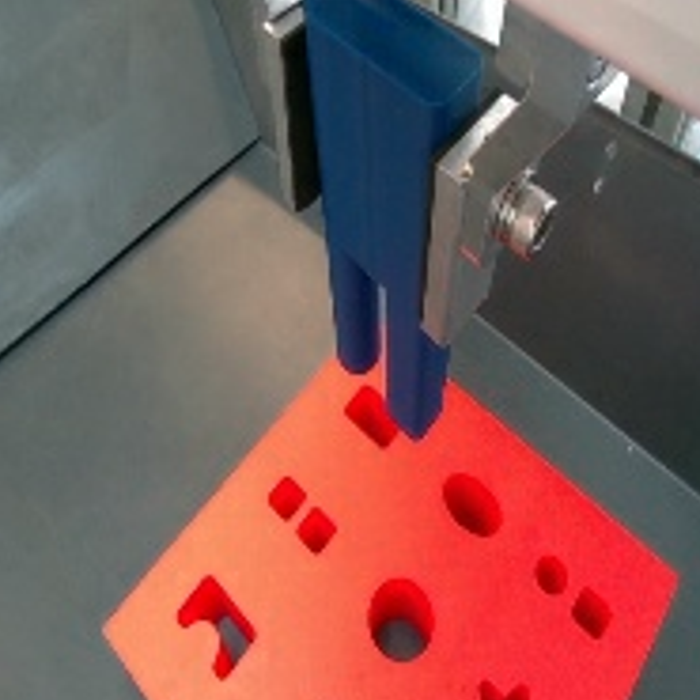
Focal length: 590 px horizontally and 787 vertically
Q: Compute the norm of the vector from the red board @ column 448, row 690 to the spot at column 607, row 395. Round it.
A: It comes to 8 inches.
Q: Compute the norm of the vector from the spot at column 584, row 88 to the spot at column 414, row 274. Round it.
A: It comes to 2 inches.
Q: Compute the norm of the vector from the spot at column 9, row 183 to the spot at column 202, row 546. Round it.
A: It comes to 12 inches.
Q: Compute the norm of the vector from the spot at column 194, row 104 to the spot at column 508, row 66. Round it.
A: It comes to 20 inches.
Q: closest to cam between the red board @ column 448, row 690 and the spot at column 414, row 274?
A: Should be the spot at column 414, row 274.
Q: Which one is more distant from the lens: the spot at column 607, row 395 or the spot at column 584, row 88?
A: The spot at column 607, row 395.
Q: How much farther than the spot at column 508, row 66 is the spot at column 9, row 183 from the camera? Round it.
A: That's about 15 inches.
